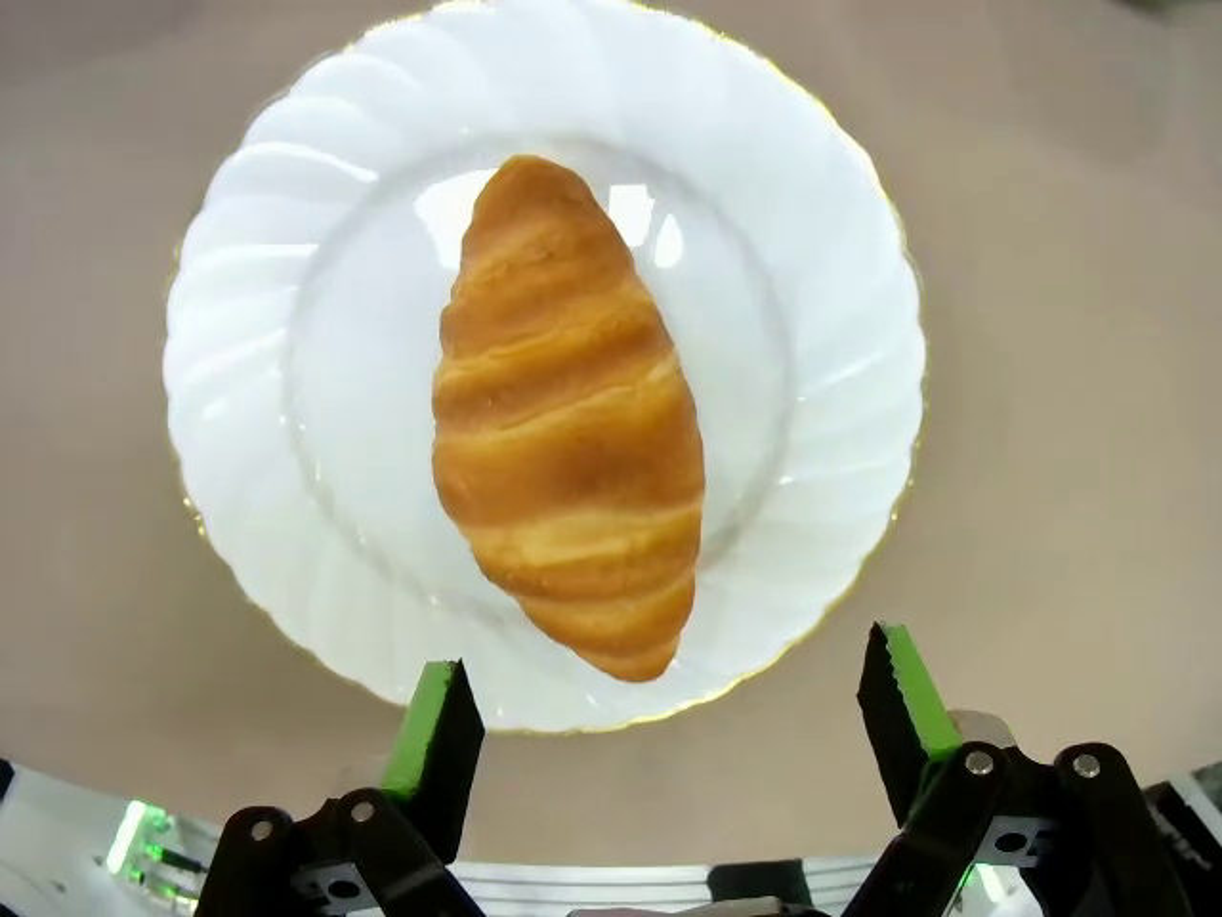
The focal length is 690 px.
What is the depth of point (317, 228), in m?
0.167
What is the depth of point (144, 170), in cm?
16.3
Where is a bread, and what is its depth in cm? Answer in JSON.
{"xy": [568, 488], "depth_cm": 15.7}
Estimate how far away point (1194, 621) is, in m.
0.259
